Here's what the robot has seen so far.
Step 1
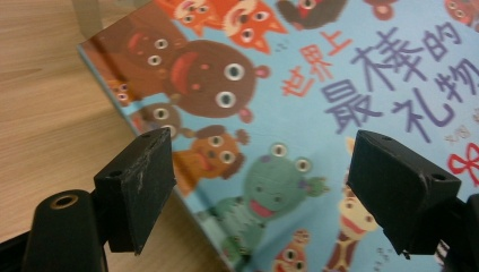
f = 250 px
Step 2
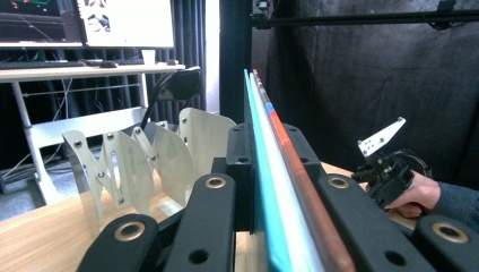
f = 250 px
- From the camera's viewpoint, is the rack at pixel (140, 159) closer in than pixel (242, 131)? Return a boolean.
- false
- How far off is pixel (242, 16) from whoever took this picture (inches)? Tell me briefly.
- In camera coordinates, pixel (242, 16) has a depth of 60.1 in.
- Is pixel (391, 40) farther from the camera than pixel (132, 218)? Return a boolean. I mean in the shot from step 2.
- true
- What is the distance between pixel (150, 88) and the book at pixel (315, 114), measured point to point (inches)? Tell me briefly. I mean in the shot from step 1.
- distance from pixel (150, 88) to the book at pixel (315, 114) is roughly 4.1 in
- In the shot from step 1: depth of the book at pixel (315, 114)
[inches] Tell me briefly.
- In camera coordinates, the book at pixel (315, 114) has a depth of 6.0 in.
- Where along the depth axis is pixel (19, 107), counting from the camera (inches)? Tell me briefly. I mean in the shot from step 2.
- From where the picture was taken, pixel (19, 107) is about 54.8 in away.
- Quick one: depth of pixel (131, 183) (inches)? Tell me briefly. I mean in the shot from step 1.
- Relative to the camera, pixel (131, 183) sits at a depth of 2.5 in.
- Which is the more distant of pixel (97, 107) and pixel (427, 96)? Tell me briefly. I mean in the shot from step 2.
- Of pixel (97, 107) and pixel (427, 96), the more distant from the viewpoint is pixel (97, 107).
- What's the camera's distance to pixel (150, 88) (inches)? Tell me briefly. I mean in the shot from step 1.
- Pixel (150, 88) lies at roughly 5.9 in from the camera.
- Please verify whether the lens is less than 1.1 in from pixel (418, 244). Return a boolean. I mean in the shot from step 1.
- false
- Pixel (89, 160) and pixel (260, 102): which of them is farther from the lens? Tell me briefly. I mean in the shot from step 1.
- Comparing pixel (260, 102) and pixel (89, 160), the more distant object is pixel (89, 160).
